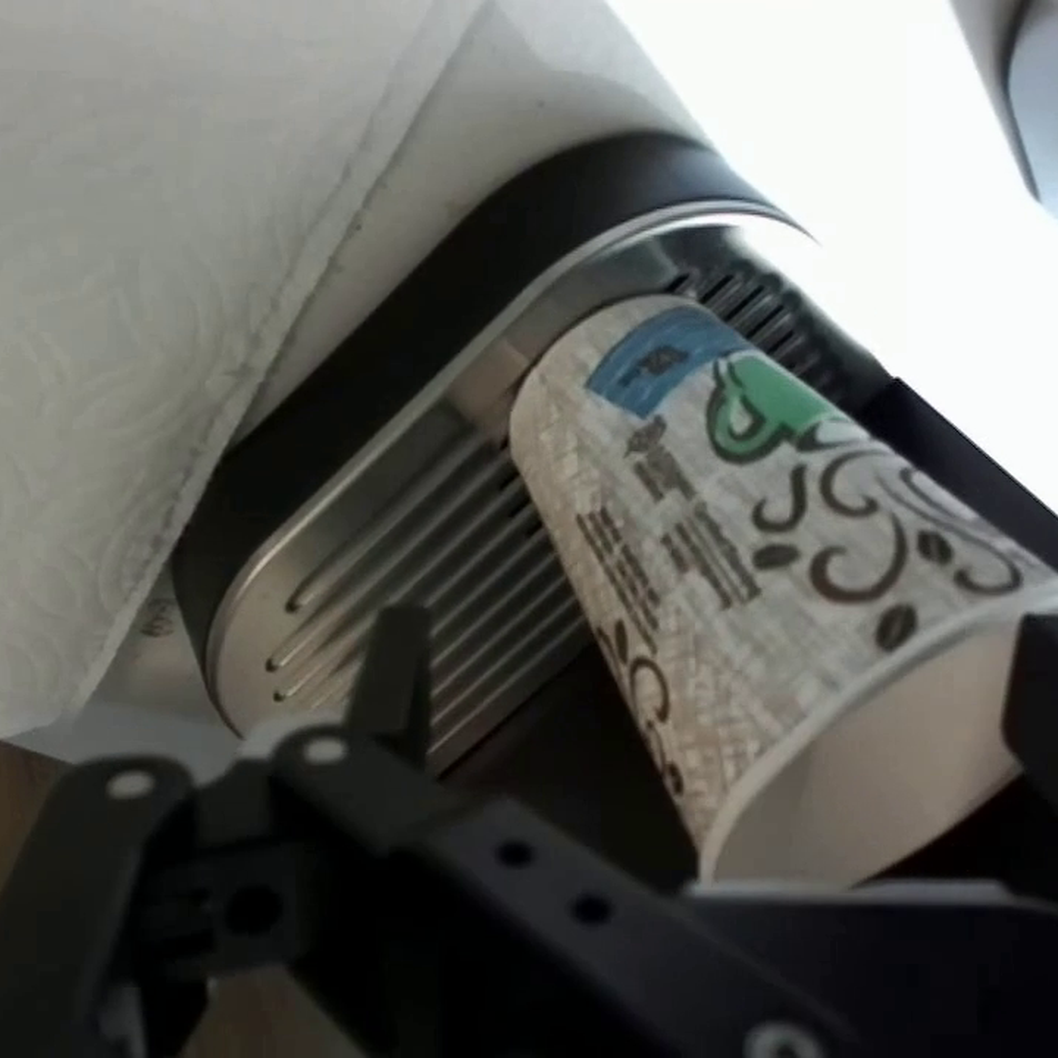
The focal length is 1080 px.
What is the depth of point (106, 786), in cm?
10.5
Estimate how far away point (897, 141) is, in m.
0.297
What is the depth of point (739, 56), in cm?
25.6
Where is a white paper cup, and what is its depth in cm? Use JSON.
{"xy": [810, 600], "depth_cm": 17.8}
